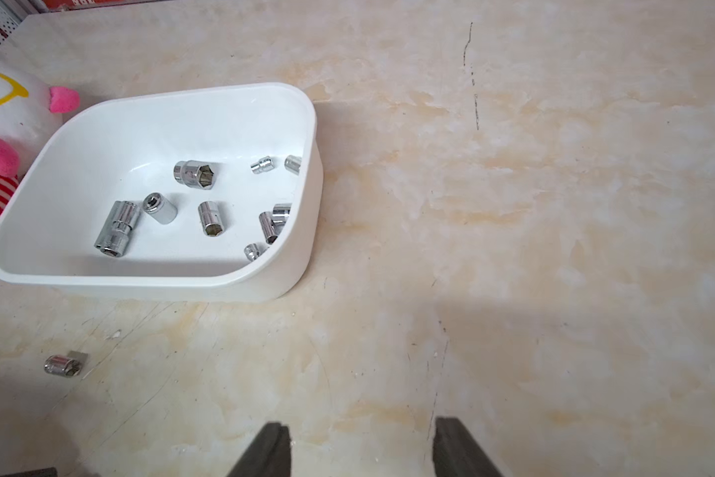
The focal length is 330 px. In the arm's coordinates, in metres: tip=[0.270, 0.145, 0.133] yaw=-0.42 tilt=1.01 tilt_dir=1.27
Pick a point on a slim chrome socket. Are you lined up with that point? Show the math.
Slim chrome socket: pixel (210, 216)
Where the gripper would land if lowered straight down: (396, 459)
Offset right in the image ≈ -0.151 m
Offset up in the image ≈ 0.169 m
Image right, in the arm's axes = (cos(yaw), sin(yaw)) = (cos(-0.42), sin(-0.42)) = (0.913, -0.408)
Image up, in the arm's axes = (-sin(yaw), cos(yaw)) = (0.408, 0.913)
Move = offset right × image right + offset up × image up = -0.151 × (0.913, -0.408) + 0.169 × (0.408, 0.913) = (-0.069, 0.216) m
Goal = tip + move = (0.270, 0.145) + (-0.069, 0.216) = (0.201, 0.361) m
Distance to move = √((-0.069)² + 0.216²) = 0.227 m
Lined up (within 0.02 m)? 0.227 ≥ 0.02, so no
